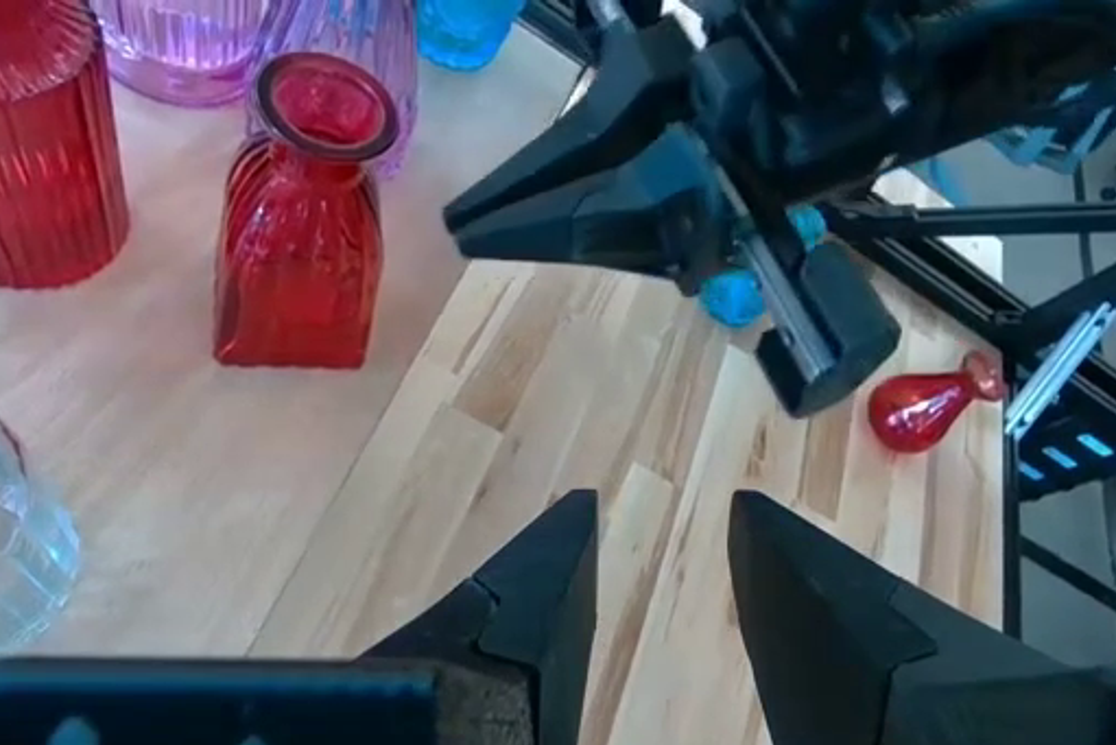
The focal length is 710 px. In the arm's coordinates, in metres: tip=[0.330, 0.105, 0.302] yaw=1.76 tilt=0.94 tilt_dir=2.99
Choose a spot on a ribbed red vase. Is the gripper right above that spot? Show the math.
Ribbed red vase: pixel (16, 186)
Spot straight below the gripper: (437, 674)
Offset right in the picture ≈ -0.148 m
Offset up in the picture ≈ 0.114 m
Picture right, in the arm's axes = (cos(yaw), sin(yaw)) = (cos(1.76), sin(1.76)) = (-0.188, 0.982)
Picture up, in the arm's axes = (-sin(yaw), cos(yaw)) = (-0.982, -0.188)
Move = offset right × picture right + offset up × picture up = -0.148 × (-0.188, 0.982) + 0.114 × (-0.982, -0.188) = (-0.084, -0.167) m
New position = tip + move = (0.330, 0.105) + (-0.084, -0.167) = (0.246, -0.062) m
Distance to move = √((-0.084)² + (-0.167)²) = 0.187 m
Lined up (within 0.02 m)? 0.187 ≥ 0.02, so no
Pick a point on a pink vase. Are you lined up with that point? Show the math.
Pink vase: pixel (374, 42)
Spot straight below the gripper: (437, 674)
Offset right in the picture ≈ -0.065 m
Offset up in the picture ≈ 0.208 m
Picture right, in the arm's axes = (cos(yaw), sin(yaw)) = (cos(1.76), sin(1.76)) = (-0.188, 0.982)
Picture up, in the arm's axes = (-sin(yaw), cos(yaw)) = (-0.982, -0.188)
Move = offset right × picture right + offset up × picture up = -0.065 × (-0.188, 0.982) + 0.208 × (-0.982, -0.188) = (-0.192, -0.103) m
New position = tip + move = (0.330, 0.105) + (-0.192, -0.103) = (0.138, 0.002) m
Distance to move = √((-0.192)² + (-0.103)²) = 0.218 m
Lined up (within 0.02 m)? 0.218 ≥ 0.02, so no
